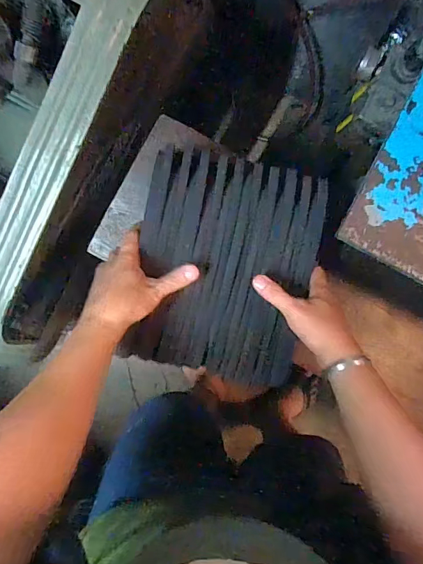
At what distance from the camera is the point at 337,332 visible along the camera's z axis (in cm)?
50.6

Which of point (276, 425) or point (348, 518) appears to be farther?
point (276, 425)

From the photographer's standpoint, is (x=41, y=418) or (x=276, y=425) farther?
(x=276, y=425)

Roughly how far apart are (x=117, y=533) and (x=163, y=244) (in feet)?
1.094

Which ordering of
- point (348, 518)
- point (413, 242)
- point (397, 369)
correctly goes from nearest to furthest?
point (348, 518), point (413, 242), point (397, 369)

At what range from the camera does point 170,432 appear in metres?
0.533

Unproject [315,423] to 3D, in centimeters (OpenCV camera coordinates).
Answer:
(12.2, 16.4, 49.3)

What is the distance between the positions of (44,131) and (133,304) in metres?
0.272

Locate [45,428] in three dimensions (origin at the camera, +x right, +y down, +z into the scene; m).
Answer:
(-0.141, 0.124, 0.369)

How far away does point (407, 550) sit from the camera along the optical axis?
1.152 ft

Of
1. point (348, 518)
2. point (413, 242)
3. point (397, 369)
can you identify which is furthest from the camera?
point (397, 369)

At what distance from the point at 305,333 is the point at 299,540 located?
0.707 ft

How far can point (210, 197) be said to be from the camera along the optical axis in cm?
54.8

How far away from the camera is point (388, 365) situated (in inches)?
27.99

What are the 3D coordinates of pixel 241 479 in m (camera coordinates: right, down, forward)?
(0.036, 0.232, 0.504)

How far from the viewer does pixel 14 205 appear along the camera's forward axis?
581 mm

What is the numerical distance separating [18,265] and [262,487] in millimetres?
428

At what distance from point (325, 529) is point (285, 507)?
49mm

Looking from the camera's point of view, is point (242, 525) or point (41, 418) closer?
point (41, 418)

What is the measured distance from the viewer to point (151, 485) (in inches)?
19.91

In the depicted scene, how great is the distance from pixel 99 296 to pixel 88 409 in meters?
0.126

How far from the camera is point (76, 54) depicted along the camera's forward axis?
543 millimetres

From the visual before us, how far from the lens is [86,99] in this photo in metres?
0.551
